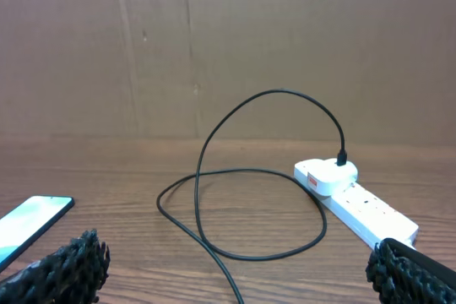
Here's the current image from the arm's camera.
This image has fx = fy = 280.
Prompt: Please say which way the phone at (8, 237) must be moved horizontally for it to be centred in this photo.
Response: right

Prompt: Along the horizontal axis of the image, is the phone at (8, 237) left or right of the white plug block at (371, 219)?
Response: left

